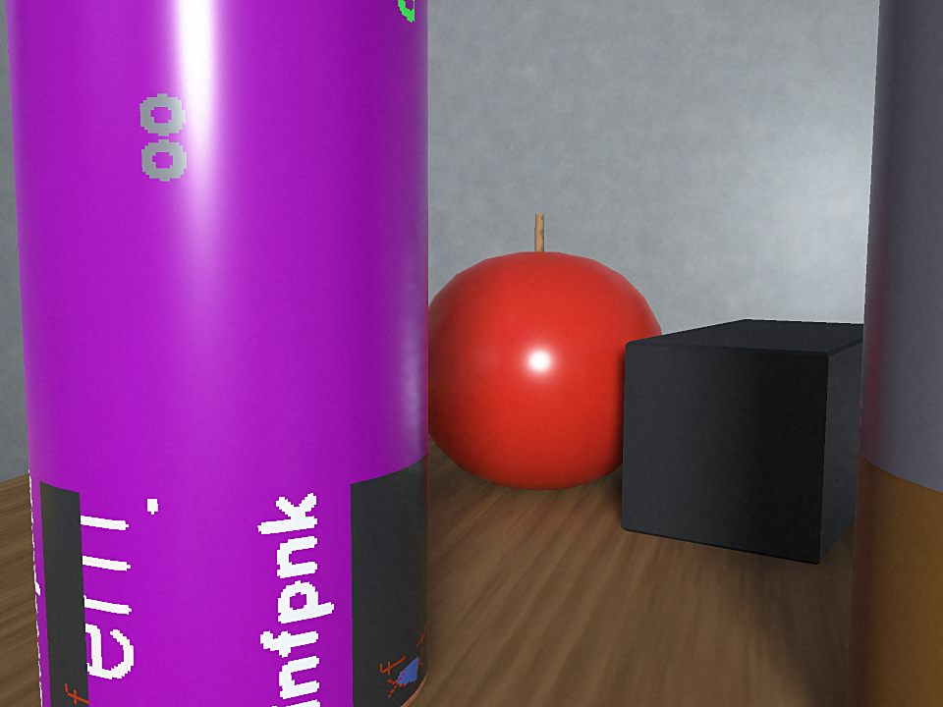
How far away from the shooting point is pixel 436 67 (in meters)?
3.19

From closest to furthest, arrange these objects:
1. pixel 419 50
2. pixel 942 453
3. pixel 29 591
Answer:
pixel 942 453, pixel 419 50, pixel 29 591

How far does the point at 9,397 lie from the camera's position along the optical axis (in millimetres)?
3959

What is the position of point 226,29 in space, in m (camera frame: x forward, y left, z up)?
(0.096, 0.026, 0.034)

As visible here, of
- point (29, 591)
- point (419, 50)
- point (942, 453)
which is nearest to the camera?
point (942, 453)

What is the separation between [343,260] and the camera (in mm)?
104

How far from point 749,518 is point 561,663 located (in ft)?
0.23

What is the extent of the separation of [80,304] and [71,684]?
0.05 meters

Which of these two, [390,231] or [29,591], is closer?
[390,231]

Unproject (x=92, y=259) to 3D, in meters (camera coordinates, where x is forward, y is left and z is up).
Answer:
(0.099, 0.042, 0.010)

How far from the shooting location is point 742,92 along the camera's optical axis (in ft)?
9.45

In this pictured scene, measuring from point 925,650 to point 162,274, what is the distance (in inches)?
3.54

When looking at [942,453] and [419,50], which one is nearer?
[942,453]

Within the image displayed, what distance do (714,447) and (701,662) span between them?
63 mm

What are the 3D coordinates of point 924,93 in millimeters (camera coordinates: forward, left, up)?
(92, -46, 26)

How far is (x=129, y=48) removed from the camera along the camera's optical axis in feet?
0.31

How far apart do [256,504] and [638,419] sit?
0.12 meters

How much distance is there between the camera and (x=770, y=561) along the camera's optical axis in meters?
0.19

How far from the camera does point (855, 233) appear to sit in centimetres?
281.7

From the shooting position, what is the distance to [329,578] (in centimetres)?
10.7

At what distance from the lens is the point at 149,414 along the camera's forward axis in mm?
99
